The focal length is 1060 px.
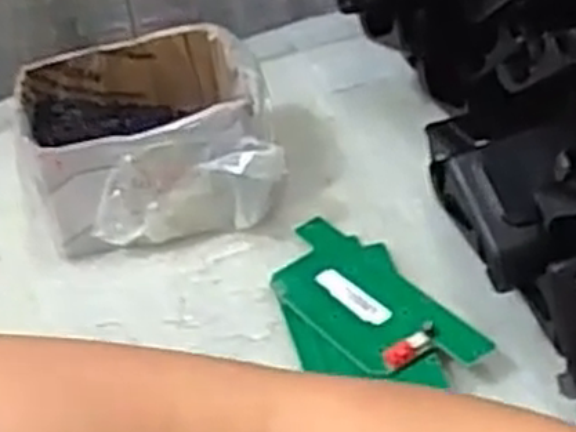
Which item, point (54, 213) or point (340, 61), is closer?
point (54, 213)

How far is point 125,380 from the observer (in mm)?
284

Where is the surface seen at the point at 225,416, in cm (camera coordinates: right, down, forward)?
(-1.7, 5.4, 28.7)

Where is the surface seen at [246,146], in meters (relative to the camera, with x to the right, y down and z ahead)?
(-0.022, -0.036, 0.560)

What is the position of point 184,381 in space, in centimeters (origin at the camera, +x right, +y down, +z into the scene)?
(-2.9, 4.6, 29.1)

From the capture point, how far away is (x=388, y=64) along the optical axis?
2.319 ft

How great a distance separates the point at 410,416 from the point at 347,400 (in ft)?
0.059

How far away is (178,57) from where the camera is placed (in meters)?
0.621

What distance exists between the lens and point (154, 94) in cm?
63.2

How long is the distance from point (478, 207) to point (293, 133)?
0.602 ft

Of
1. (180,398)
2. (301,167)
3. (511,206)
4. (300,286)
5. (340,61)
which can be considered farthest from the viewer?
(340,61)

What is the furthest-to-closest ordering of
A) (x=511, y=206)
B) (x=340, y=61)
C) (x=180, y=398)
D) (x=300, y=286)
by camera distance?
(x=340, y=61)
(x=300, y=286)
(x=511, y=206)
(x=180, y=398)

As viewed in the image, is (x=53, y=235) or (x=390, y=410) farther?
(x=53, y=235)

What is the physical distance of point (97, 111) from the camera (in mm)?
620

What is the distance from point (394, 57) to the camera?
710 millimetres

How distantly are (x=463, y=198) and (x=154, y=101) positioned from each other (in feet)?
0.692

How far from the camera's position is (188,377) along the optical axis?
29.3 centimetres

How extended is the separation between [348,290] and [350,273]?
15mm

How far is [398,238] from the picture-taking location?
593 millimetres

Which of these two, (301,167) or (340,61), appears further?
(340,61)

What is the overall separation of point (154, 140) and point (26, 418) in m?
0.303

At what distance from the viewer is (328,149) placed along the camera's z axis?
0.646 m

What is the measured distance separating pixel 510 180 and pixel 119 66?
0.243m
